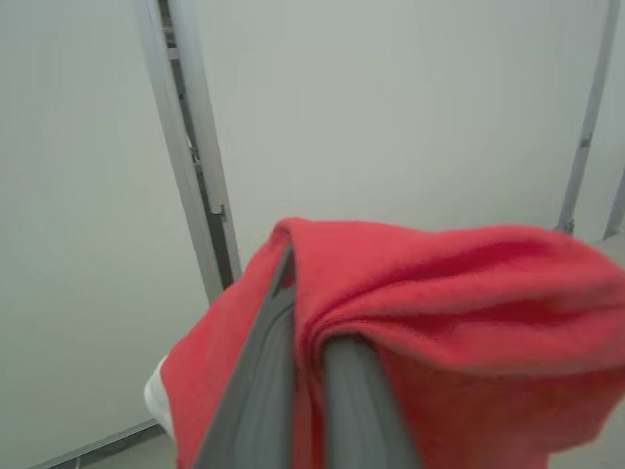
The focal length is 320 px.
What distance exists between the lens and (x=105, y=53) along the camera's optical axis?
0.416 meters

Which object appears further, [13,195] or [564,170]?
[564,170]

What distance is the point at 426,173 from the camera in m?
0.740

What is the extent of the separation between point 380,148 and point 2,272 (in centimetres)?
67.5

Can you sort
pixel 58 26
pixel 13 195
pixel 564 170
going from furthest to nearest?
pixel 564 170
pixel 13 195
pixel 58 26

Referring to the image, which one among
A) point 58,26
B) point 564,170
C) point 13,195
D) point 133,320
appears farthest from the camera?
point 564,170

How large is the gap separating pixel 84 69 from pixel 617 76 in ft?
4.208

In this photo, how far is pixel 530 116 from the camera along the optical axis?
822 mm

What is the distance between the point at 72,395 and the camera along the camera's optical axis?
570 mm

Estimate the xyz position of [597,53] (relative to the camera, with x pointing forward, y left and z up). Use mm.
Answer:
(849, -805, 510)

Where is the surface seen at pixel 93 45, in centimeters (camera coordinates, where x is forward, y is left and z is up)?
(40.7, 29.1, 25.1)

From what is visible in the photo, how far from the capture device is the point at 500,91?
2.430 feet

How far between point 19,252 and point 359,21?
2.131ft

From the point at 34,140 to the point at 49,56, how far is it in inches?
4.36

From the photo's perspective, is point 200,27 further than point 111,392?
No

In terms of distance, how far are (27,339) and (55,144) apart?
32.4 centimetres

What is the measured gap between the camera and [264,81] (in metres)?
0.513

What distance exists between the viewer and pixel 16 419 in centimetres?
53.9

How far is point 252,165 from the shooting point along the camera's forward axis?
558mm

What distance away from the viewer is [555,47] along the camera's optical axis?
76.5 centimetres

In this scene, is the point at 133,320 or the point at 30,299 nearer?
the point at 30,299

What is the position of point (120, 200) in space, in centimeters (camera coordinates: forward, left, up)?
(49.1, 30.0, 5.2)

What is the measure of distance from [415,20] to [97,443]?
104.5 centimetres
